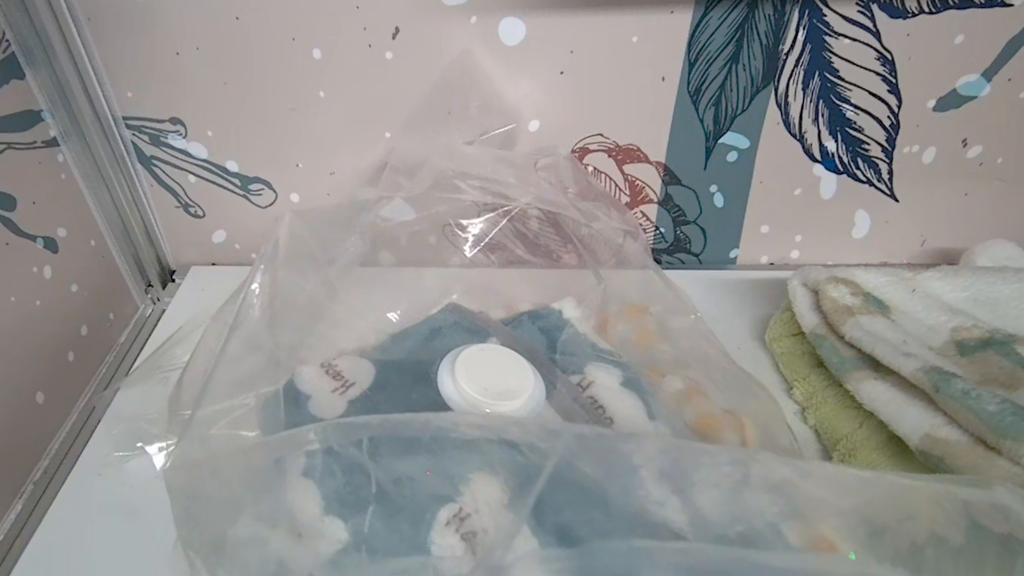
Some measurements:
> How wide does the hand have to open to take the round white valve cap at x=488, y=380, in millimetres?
Best guess: 65 millimetres.
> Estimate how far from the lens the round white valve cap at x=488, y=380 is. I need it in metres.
Somewhere near 0.369 metres.
